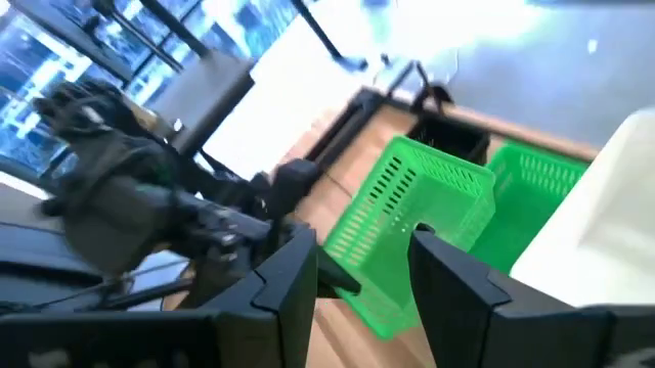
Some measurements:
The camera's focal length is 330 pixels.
In the gripper's forward direction, the gap from the tips to the green basket at <537, 175> measures 275 mm.
Measured sideways from the fingers, the position of the green basket at <537, 175> is 229 mm to the right.
